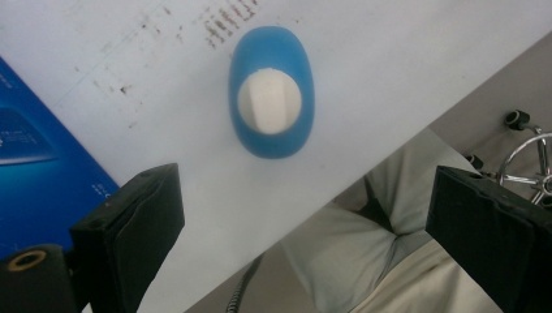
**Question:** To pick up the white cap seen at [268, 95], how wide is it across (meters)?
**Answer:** My estimate is 0.031 meters.

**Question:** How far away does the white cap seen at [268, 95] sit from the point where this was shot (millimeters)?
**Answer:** I'd say 135 millimeters.

